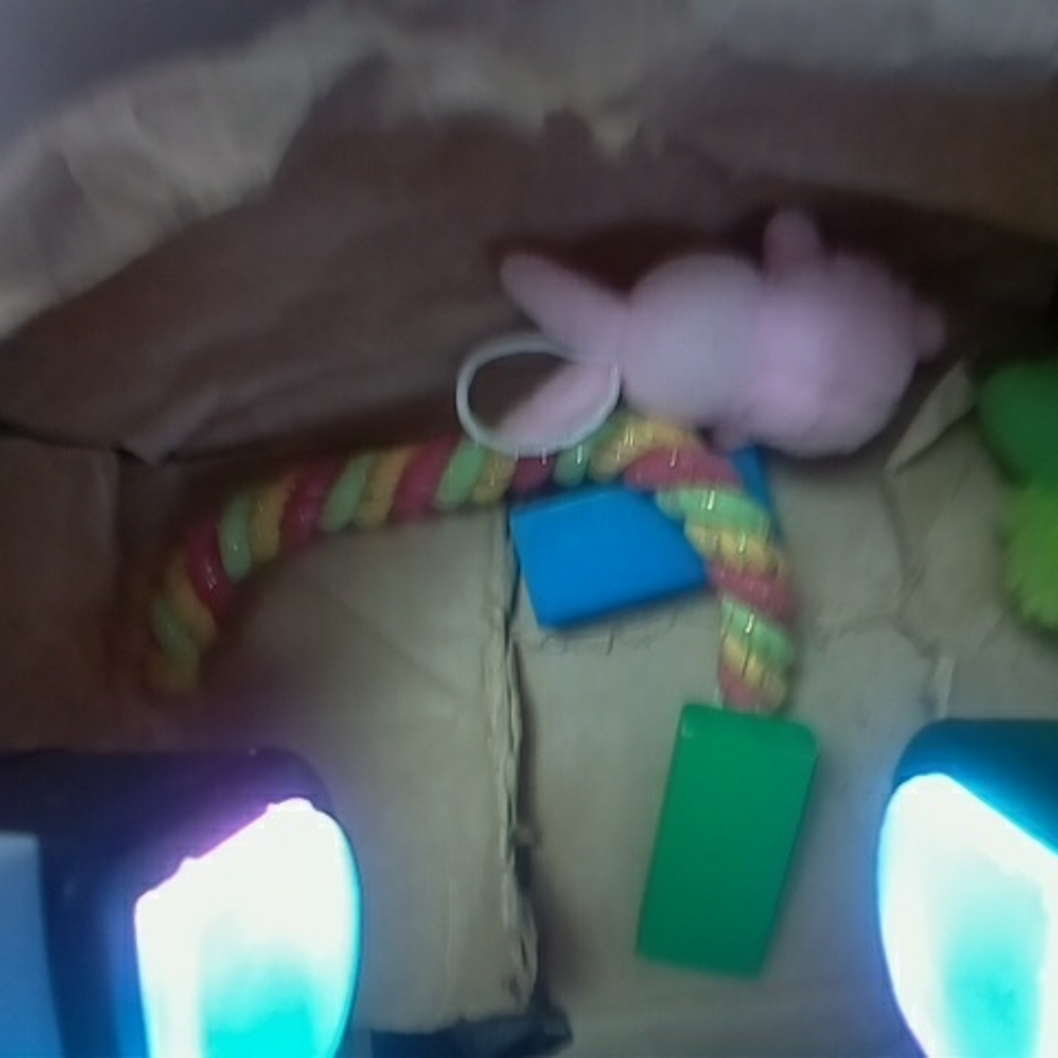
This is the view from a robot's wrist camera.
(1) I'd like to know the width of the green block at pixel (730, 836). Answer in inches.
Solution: 1.2
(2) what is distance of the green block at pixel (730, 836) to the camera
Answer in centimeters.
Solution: 16.3
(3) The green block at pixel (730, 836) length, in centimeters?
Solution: 6.1
